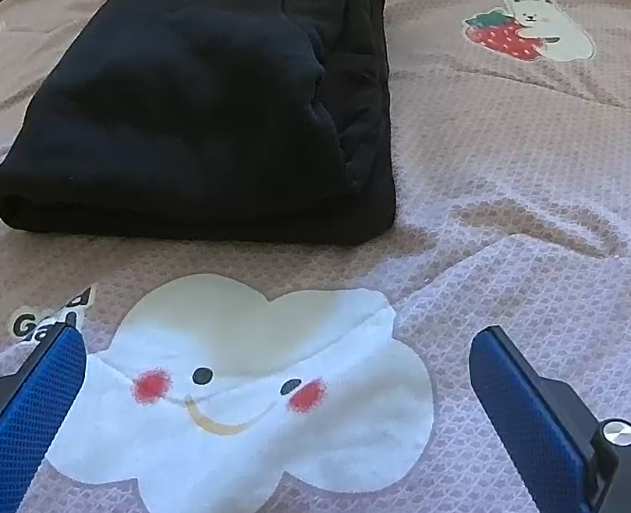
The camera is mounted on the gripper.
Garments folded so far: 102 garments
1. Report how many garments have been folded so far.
102 garments have been folded so far.
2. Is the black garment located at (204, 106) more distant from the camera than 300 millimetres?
Nope.
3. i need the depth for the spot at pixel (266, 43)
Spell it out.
Two hundred two millimetres.
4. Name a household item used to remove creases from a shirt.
A clothes iron
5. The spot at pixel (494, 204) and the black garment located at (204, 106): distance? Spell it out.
One hundred thirty-four millimetres.
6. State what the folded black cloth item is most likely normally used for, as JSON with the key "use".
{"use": "wearing as clothing"}
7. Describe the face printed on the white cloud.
Smiling, with dark eyes and red cheeks
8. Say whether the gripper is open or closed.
The gripper is open.
